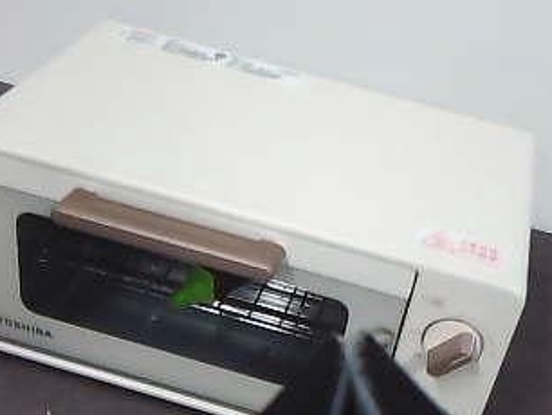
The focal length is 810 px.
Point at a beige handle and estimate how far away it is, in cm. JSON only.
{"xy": [253, 258], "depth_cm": 45.8}
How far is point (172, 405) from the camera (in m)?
0.600
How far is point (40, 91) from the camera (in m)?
0.539
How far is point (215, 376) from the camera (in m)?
0.553
